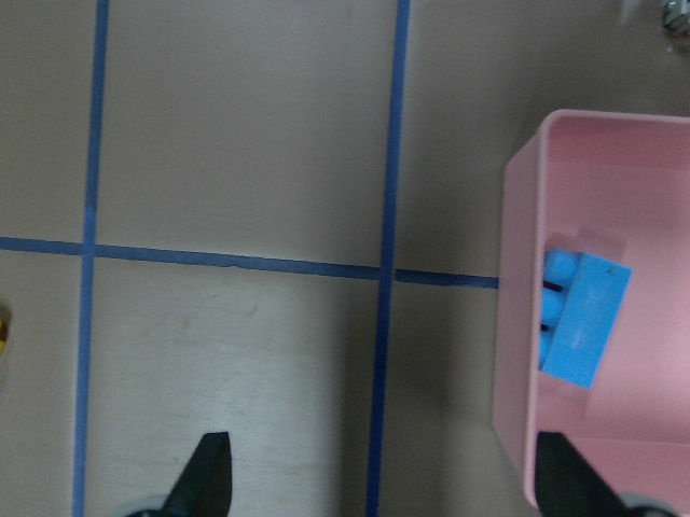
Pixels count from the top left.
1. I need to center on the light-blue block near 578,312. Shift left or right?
Right
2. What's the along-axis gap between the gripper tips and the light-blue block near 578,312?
20.8 cm
